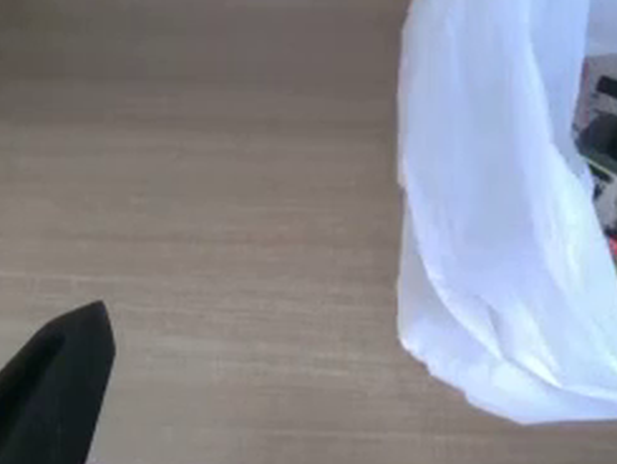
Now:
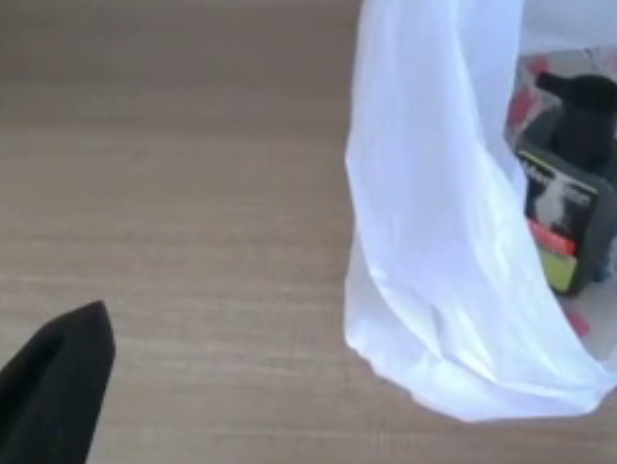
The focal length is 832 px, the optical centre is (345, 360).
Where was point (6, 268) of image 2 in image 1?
[53, 267]
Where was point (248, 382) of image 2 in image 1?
[300, 382]
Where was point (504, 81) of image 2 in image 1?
[571, 84]
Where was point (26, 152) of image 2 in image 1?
[69, 151]
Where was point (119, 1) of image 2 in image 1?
[156, 0]
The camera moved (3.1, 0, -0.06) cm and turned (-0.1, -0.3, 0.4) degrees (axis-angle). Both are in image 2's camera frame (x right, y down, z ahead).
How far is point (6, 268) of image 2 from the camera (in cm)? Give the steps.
Same point in image 1: (53, 267)
Lens distortion: small
Without the rotation = (53, 267) rotated by (0.1, 0.3, -0.4) degrees = (57, 268)
Shift in x = 57 - 6 = 51 px
Pixels from centre = 57 - 345 = -288 px
Depth = (focal length · move right - pixels from centre · move ahead) / shift = (832 · 3.1 - (-288) · (-0.06)) / 51 = (2579.2 - 17.28) / 51 = 2561.92 / 51 = 50.2 cm
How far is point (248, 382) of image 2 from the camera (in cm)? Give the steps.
Same point in image 1: (300, 382)
Lens distortion: small
Without the rotation = (300, 382) rotated by (0.1, 0.3, -0.4) degrees = (305, 381)
Shift in x = 305 - 248 = 57 px
Pixels from centre = 305 - 345 = -40 px
Depth = (focal length · move right - pixels from centre · move ahead) / shift = (832 · 3.1 - (-40) · (-0.06)) / 57 = (2579.2 - 2.4) / 57 = 2576.8 / 57 = 45.2 cm
